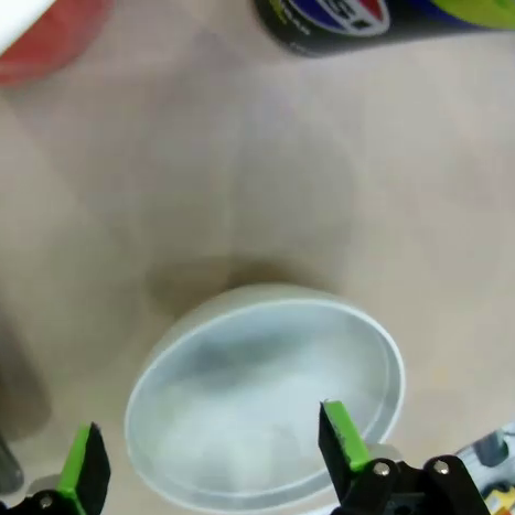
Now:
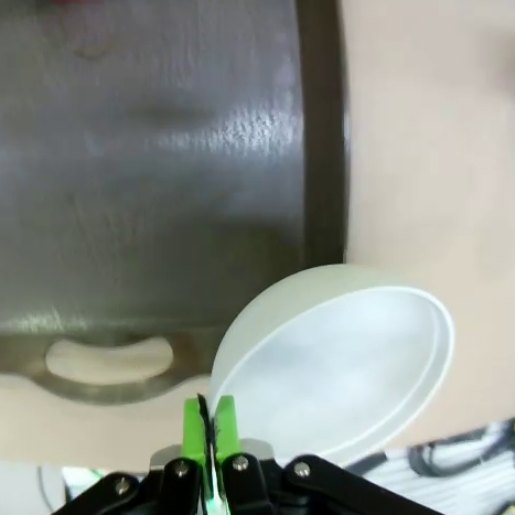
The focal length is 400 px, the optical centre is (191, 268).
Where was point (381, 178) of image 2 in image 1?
[16, 275]
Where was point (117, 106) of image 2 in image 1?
out of view
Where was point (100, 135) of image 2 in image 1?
out of view
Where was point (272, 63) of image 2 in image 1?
out of view
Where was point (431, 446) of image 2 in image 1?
hidden
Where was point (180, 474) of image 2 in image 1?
on the gripper
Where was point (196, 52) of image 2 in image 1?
out of view
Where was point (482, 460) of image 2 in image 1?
hidden
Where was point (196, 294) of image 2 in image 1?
out of view
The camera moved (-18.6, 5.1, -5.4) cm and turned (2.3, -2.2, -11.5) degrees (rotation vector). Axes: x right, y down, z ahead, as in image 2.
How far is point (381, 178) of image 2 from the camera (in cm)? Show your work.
Match in image 1: (16, 275)
Lens distortion: too large to triangulate
Depth ≈ 22.2 cm
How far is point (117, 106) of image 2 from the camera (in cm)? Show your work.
Match in image 1: out of view, so can't triangulate
Depth ≈ 20.8 cm
